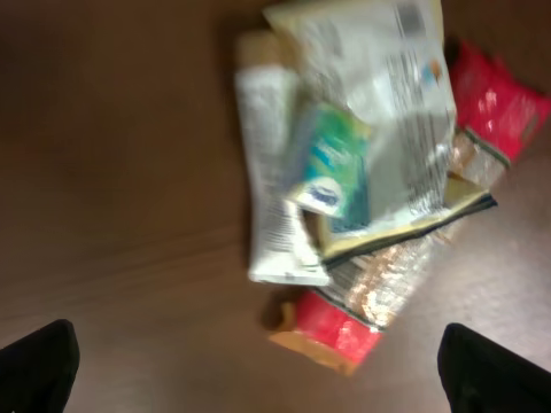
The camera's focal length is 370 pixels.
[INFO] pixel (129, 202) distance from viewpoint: 36.3 cm
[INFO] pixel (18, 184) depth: 36.2 cm
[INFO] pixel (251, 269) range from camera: 35.5 cm
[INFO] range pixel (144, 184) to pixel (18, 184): 13.1 cm
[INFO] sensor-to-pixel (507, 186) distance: 35.1 cm
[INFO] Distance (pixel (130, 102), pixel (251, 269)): 19.5 cm
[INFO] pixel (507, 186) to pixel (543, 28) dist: 13.7 cm
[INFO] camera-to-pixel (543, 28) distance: 32.5 cm
